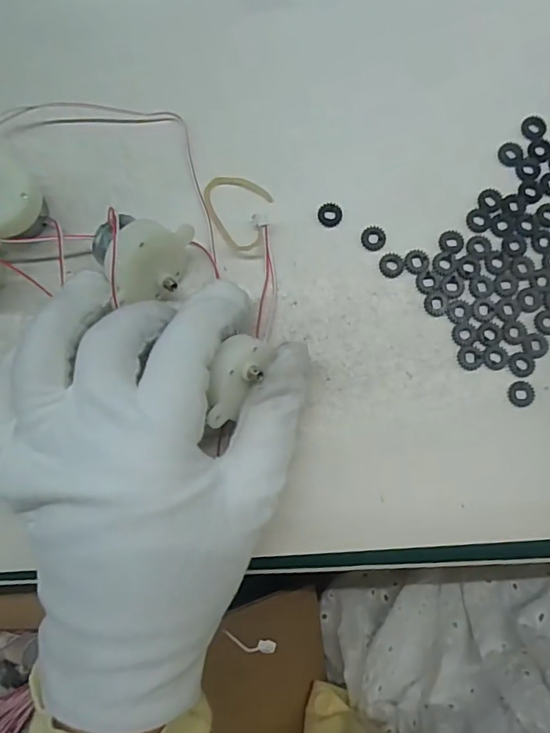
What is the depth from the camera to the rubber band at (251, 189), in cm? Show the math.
Opposite edges: (238, 177), (238, 252)
Real size across the view ≈ 3.3 cm
Apparent size = 252 − 177 = 75 px
Focal length ≈ 510 px
Depth = focal length × real size / apparent size = 510 × 3.3 / 75 = 22.4 cm
